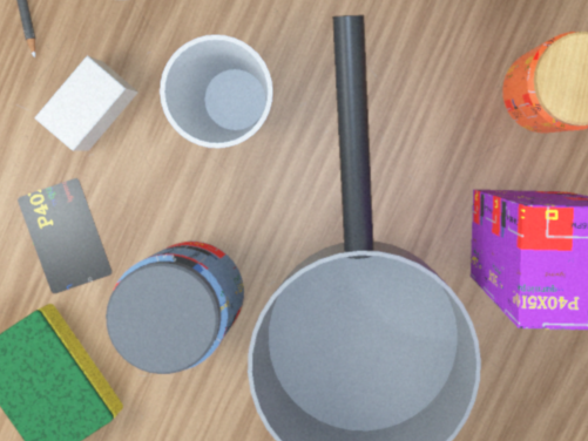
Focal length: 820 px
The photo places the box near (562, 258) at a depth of 18.7 in.
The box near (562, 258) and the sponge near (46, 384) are 16.7 in apart.
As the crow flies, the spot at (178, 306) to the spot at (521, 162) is 12.0 in.
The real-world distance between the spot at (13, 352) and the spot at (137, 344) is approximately 5.8 in.
